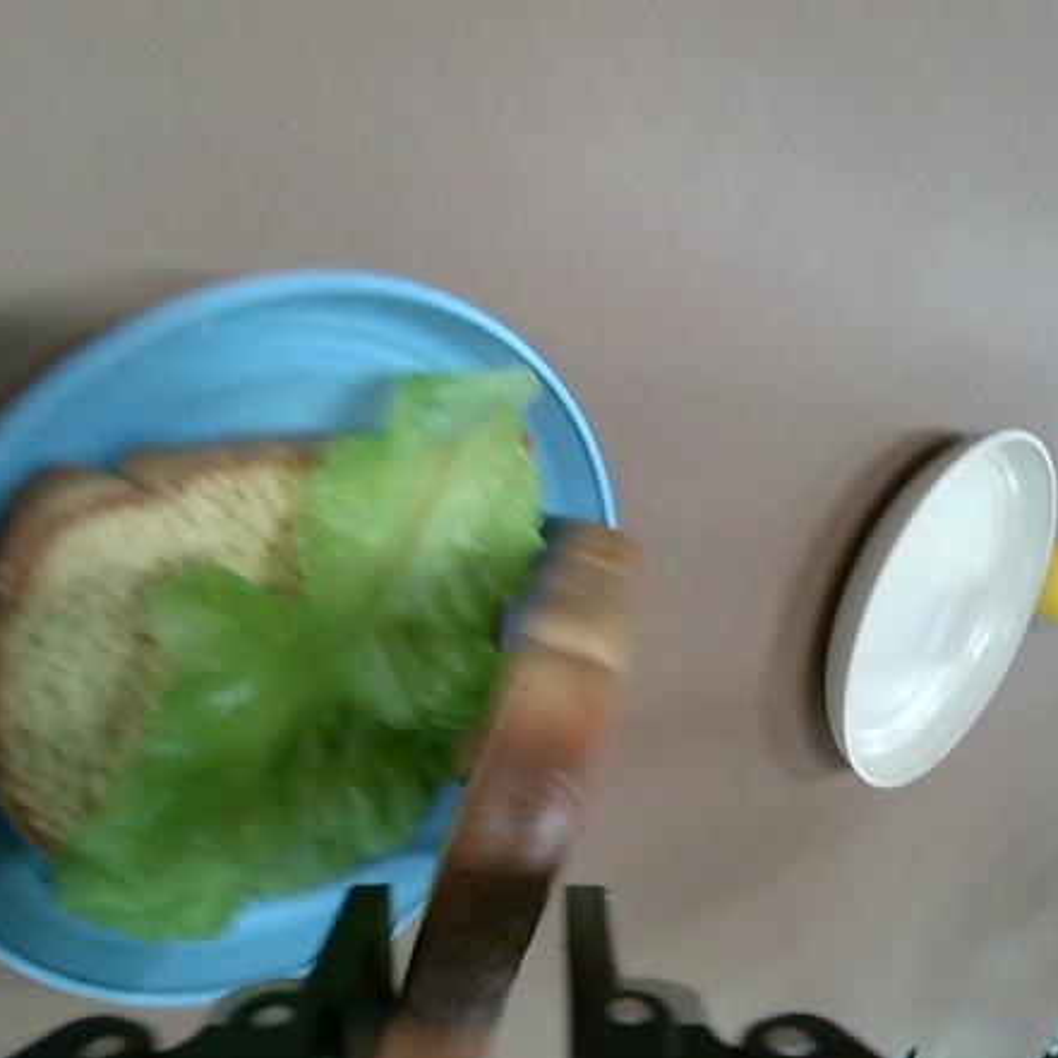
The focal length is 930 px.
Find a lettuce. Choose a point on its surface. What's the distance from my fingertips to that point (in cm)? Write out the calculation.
Where the fingertips would meet: at (477, 938), depth ≈ 16.4 cm
Lettuce: at (305, 725), depth ≈ 24.3 cm
Forward = object depth − fingertip depth = 24.3 − 16.4 = 7.9 cm
Right of the fingertips ≈ -5.0 cm
Down from the fingertips ≈ -2.6 cm
Distance = √(forward² + right² + down²) = √(7.9² + (-5.0)² + (-2.6)²) = 9.7 cm
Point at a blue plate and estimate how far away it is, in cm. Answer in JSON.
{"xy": [296, 353], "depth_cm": 22.4}
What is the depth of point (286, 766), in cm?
24.3
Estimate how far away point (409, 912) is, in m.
0.294
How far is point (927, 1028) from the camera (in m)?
0.824
